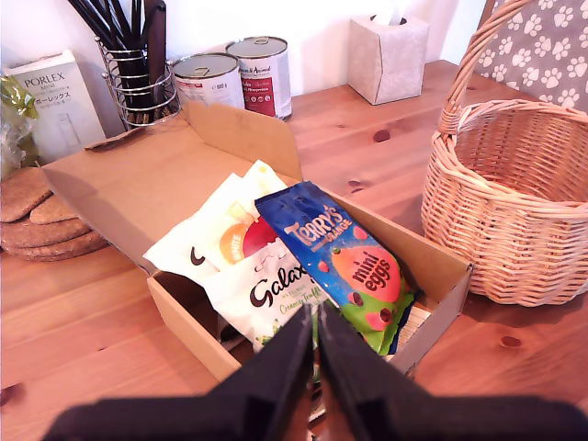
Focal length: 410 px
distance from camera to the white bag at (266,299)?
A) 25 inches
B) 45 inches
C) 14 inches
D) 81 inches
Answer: C
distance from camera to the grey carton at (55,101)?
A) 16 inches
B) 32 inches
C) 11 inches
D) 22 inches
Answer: D
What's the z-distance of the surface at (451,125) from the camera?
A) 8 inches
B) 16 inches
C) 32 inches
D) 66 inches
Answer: B
